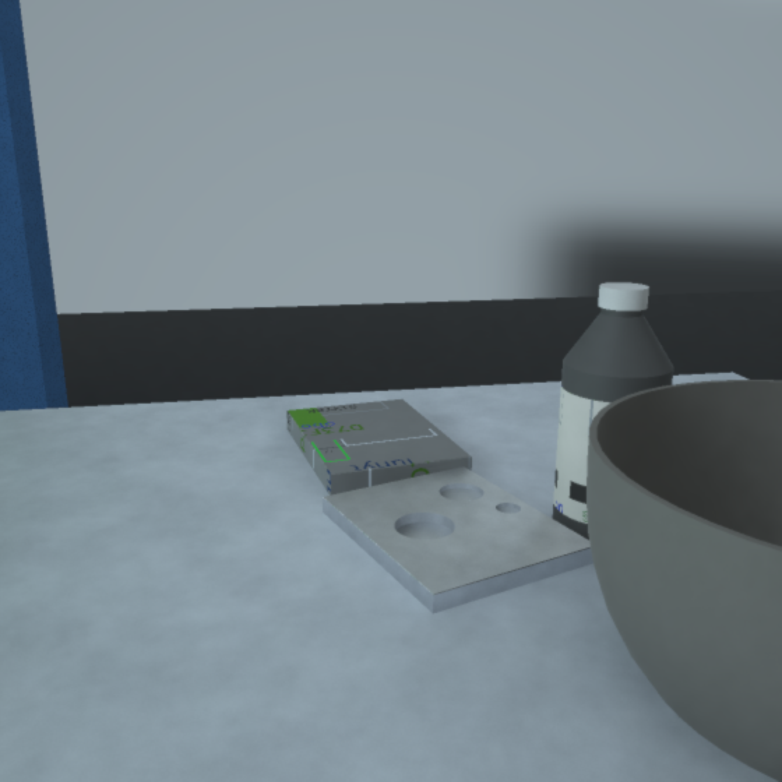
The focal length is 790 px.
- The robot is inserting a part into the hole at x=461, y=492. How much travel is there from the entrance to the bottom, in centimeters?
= 0.4
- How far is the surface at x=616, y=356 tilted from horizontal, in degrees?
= 56
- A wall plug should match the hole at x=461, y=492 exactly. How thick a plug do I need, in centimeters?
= 3.2
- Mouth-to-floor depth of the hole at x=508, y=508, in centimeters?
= 0.3
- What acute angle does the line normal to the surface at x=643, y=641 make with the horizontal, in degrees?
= 19
